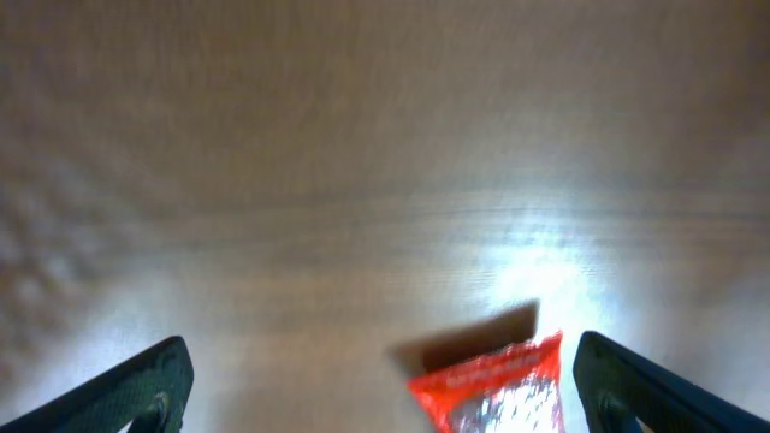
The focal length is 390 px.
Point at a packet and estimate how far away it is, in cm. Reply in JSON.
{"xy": [493, 395], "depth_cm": 26.5}
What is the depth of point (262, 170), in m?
0.211
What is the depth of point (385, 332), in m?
0.267
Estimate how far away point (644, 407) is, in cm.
7.1
